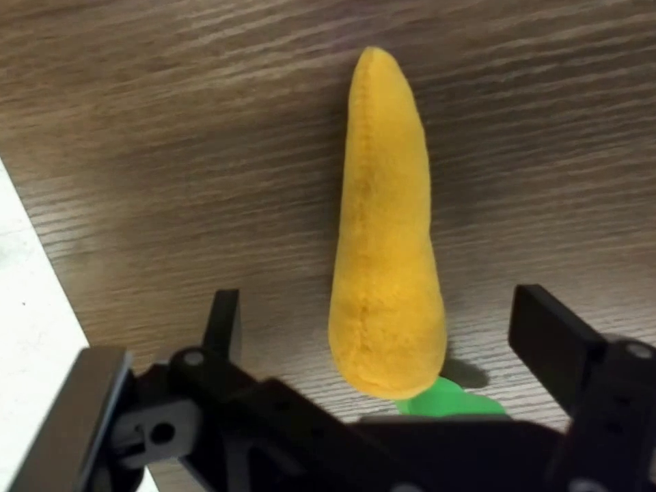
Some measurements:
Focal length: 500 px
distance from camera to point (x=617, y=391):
101 mm
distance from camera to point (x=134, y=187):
179 mm
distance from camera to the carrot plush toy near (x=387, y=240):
135 mm
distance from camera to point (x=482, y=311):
203 mm
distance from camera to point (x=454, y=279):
197 mm
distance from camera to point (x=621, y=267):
194 mm
